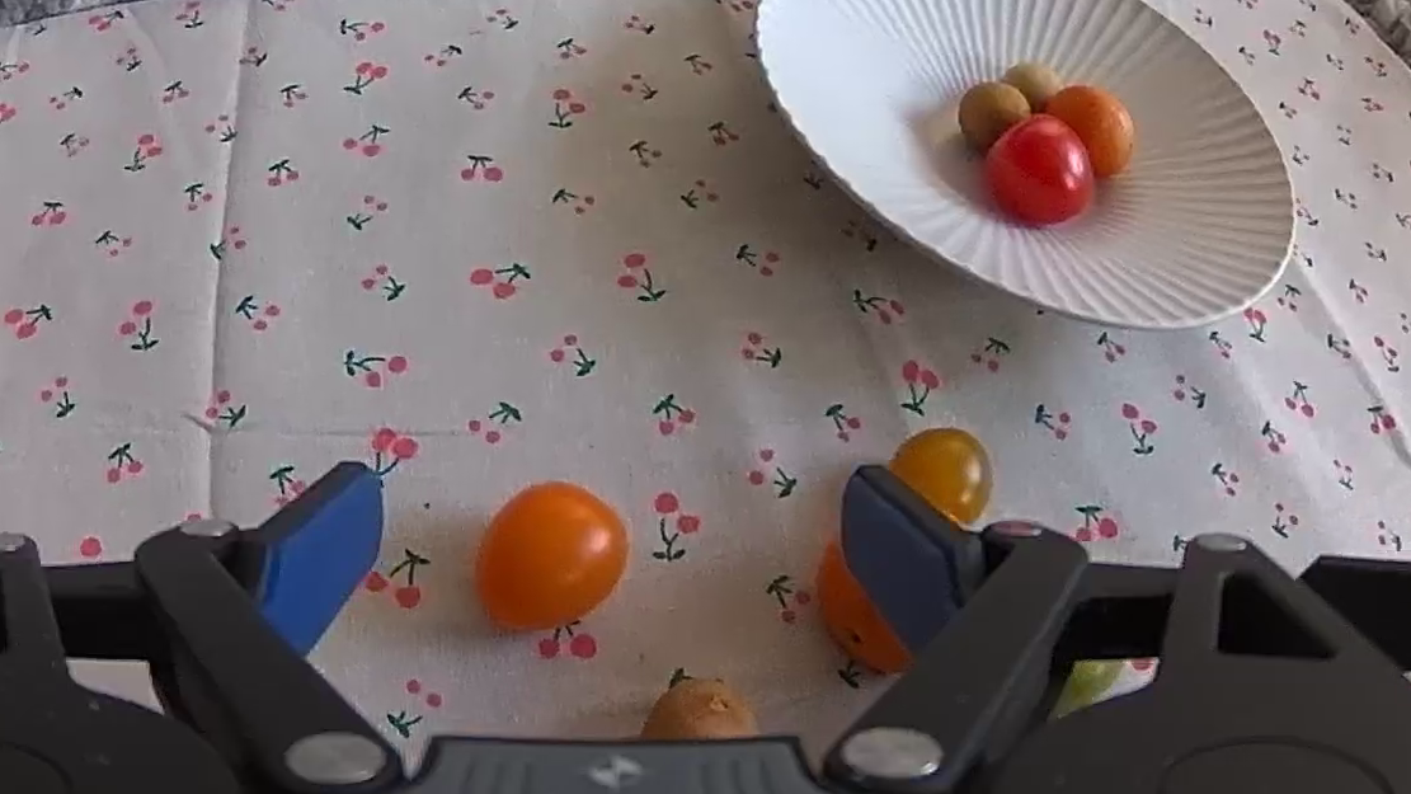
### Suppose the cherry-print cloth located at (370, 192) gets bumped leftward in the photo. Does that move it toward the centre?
no

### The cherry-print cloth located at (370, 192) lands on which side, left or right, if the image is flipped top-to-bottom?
left

